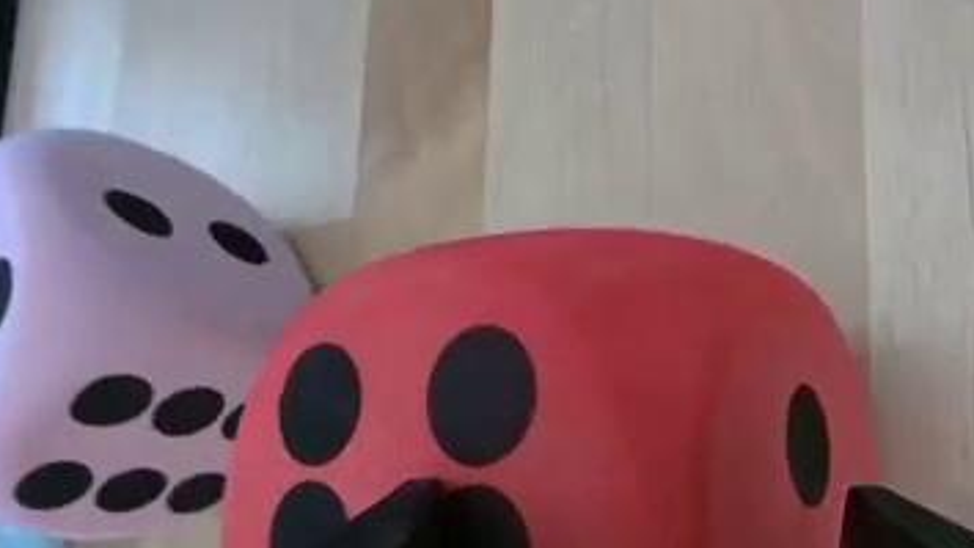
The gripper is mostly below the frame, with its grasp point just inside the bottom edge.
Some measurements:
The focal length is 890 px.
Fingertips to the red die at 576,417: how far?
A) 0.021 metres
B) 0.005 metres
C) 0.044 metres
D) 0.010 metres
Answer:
A) 0.021 metres
